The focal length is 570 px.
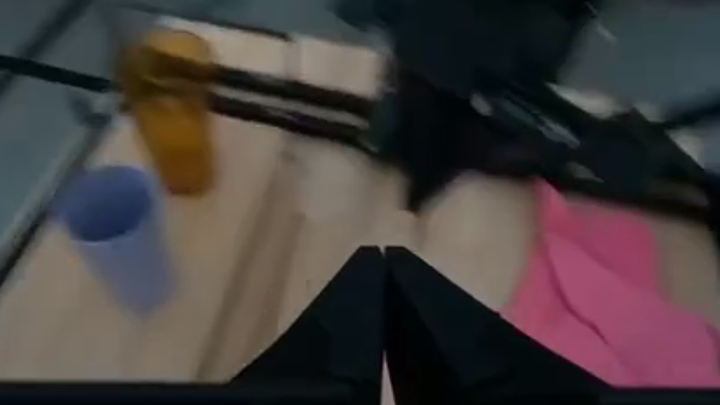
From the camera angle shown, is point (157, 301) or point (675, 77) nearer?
point (157, 301)

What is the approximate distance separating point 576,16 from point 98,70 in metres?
2.054

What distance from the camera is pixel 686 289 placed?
625mm

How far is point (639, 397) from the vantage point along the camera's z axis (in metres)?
0.037

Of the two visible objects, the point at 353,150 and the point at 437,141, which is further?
the point at 353,150

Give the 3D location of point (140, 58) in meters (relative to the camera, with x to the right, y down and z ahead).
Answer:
(-0.192, -0.126, 0.478)

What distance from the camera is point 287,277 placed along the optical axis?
23.18 inches

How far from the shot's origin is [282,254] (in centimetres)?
60.4

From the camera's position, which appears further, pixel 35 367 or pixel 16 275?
pixel 16 275

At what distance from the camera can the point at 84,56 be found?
6.585ft

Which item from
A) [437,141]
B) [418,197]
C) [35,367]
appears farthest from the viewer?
[35,367]

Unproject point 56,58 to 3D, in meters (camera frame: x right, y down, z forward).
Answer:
(-1.112, -0.527, 1.987)

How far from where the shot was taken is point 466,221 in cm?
65.0

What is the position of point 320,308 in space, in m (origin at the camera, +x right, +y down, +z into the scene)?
(-0.006, 0.015, 0.078)

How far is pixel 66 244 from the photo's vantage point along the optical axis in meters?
0.536

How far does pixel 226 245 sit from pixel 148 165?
0.453 ft

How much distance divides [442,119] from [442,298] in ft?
0.703

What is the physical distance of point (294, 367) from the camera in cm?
6.3

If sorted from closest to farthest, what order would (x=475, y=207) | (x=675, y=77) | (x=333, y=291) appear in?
1. (x=333, y=291)
2. (x=475, y=207)
3. (x=675, y=77)

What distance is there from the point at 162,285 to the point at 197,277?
39 millimetres

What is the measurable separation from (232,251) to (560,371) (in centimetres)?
51.1

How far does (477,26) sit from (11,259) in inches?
20.34

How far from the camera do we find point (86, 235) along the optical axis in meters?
0.449
